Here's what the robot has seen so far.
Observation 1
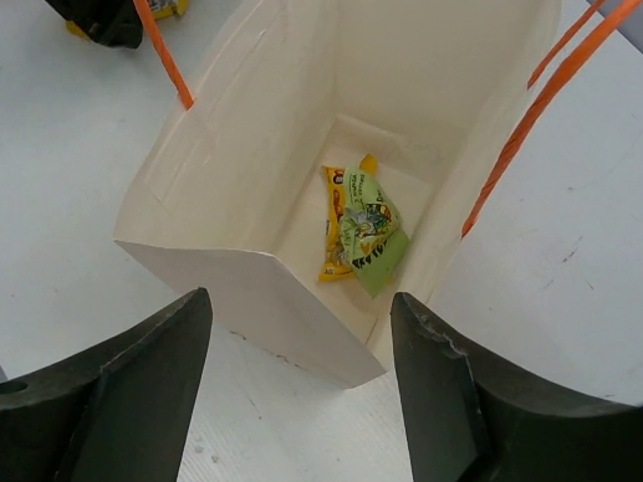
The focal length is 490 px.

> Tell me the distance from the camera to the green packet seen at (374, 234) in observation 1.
39.9cm.
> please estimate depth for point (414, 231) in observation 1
43.7cm.
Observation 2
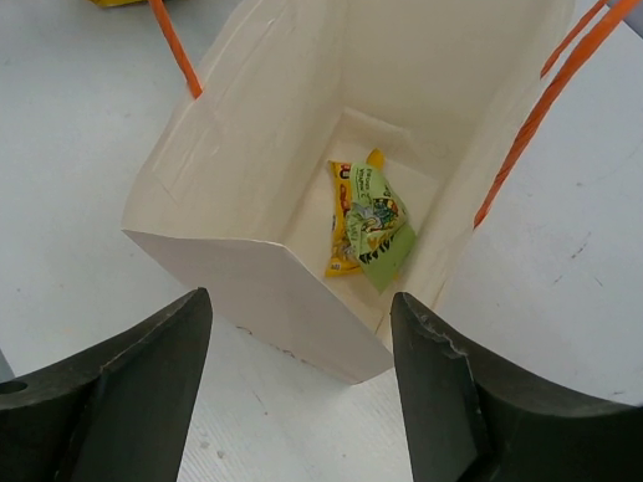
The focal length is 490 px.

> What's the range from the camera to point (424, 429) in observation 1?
10.4cm.
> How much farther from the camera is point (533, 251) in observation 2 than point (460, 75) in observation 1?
13.9cm.
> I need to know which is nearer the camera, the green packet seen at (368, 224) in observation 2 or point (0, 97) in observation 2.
The green packet seen at (368, 224) in observation 2.
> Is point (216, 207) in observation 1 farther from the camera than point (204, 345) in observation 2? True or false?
True.
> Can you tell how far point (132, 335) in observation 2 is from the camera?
10.5cm.
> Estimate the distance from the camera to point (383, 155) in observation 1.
45.5cm.
